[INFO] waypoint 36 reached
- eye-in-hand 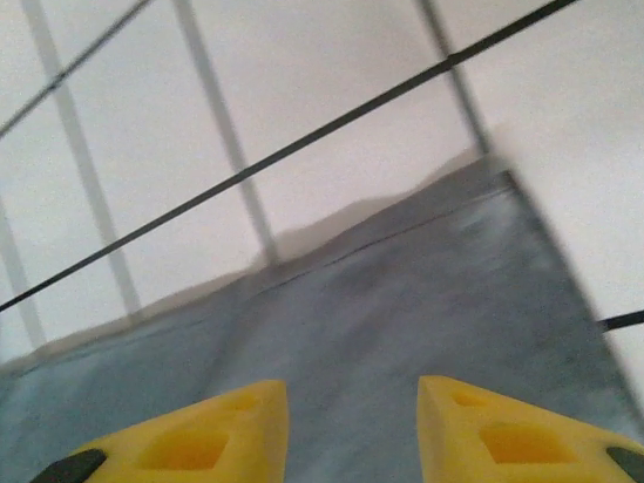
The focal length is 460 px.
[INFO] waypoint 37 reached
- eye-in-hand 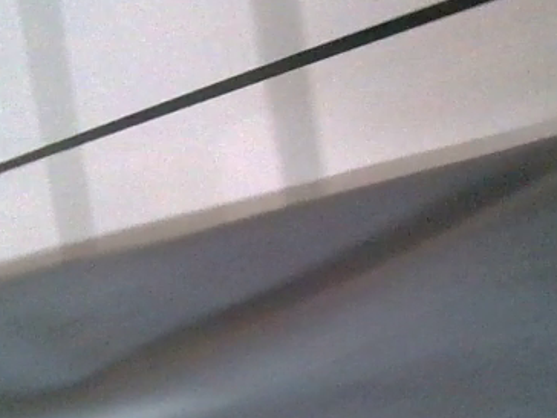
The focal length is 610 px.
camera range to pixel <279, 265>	17.5 centimeters
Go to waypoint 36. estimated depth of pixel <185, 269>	23.1 centimeters
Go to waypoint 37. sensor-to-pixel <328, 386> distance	16.7 centimeters
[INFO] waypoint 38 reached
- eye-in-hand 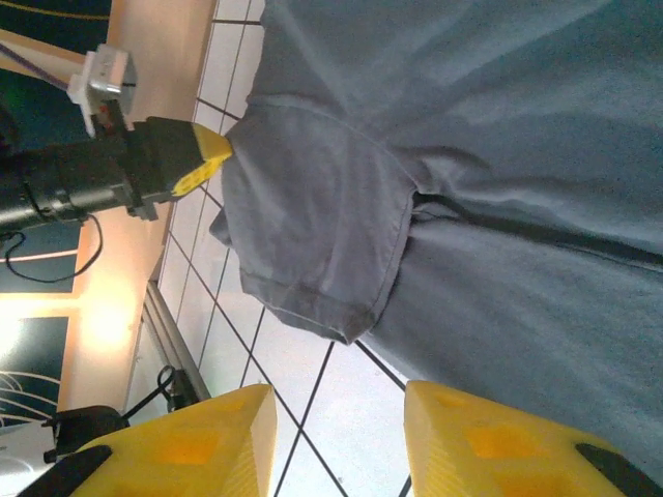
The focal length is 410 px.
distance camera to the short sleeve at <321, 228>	31.1 centimeters
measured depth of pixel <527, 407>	18.8 centimeters
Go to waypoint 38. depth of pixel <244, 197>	36.7 centimeters
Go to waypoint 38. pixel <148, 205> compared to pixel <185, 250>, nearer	pixel <148, 205>
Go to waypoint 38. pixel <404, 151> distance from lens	25.1 centimeters
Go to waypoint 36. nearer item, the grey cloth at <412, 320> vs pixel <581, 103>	pixel <581, 103>
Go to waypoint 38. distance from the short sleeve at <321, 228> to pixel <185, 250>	31.6 centimeters
